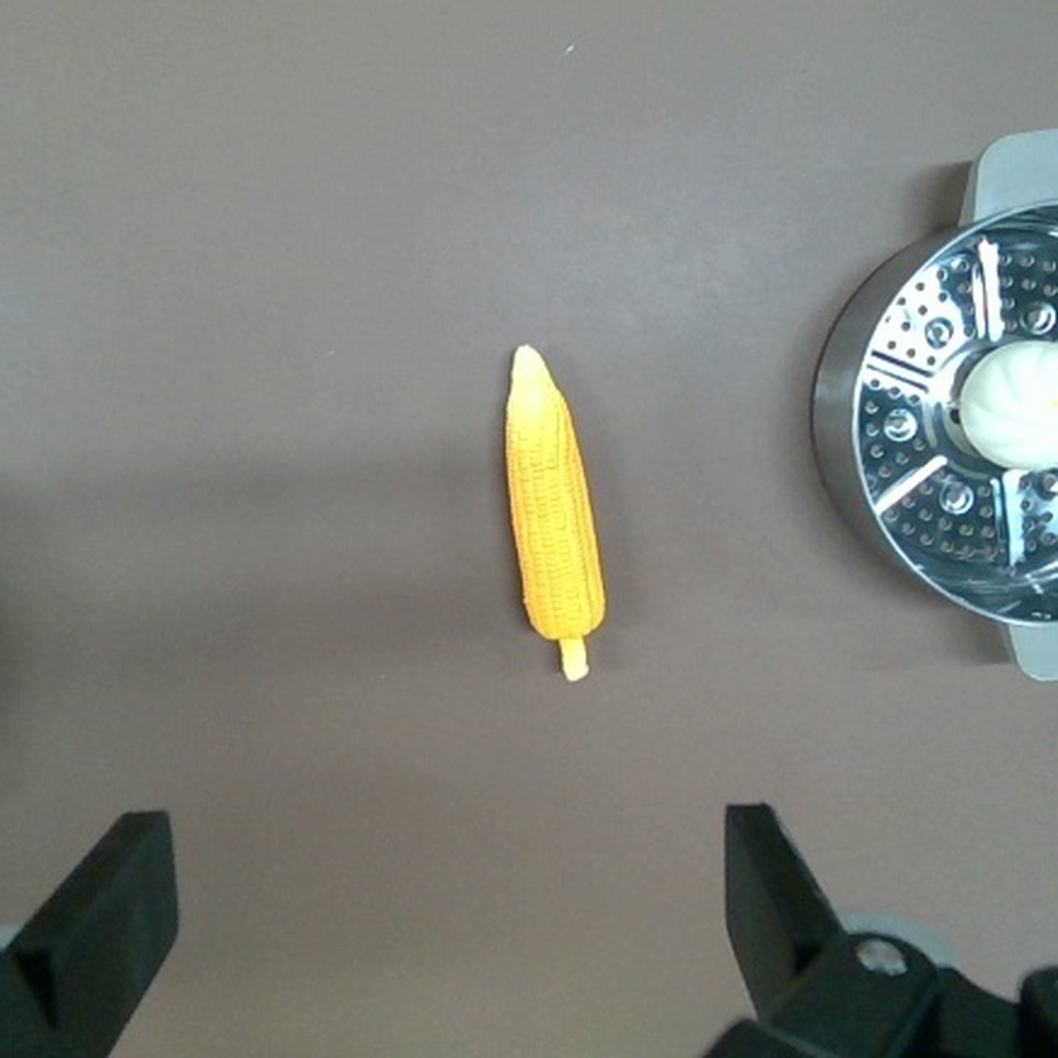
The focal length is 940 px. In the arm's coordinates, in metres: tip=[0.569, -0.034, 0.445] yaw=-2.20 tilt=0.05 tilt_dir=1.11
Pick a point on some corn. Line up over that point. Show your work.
Corn: at (548, 495)
Where the gripper would land: (519, 498)
Error right in the picture: about 0.017 m
Error up in the picture: about 0.002 m
Picture right, in the arm's axes = (cos(yaw), sin(yaw)) = (cos(-2.20), sin(-2.20)) = (-0.589, -0.808)
Picture up, in the arm's axes = (-sin(yaw), cos(yaw)) = (0.808, -0.589)
Move = error right * picture right + error up * picture up = 0.017 * (-0.589, -0.808) + 0.002 * (0.808, -0.589) = (-0.008, -0.015) m
Goal = tip + move = (0.569, -0.034) + (-0.008, -0.015) = (0.561, -0.049) m
Distance to move = sqrt((-0.008)^2 + (-0.015)^2) = 0.017 m
Lined up before moving (within 0.02 m)? 0.017 < 0.02, so yes
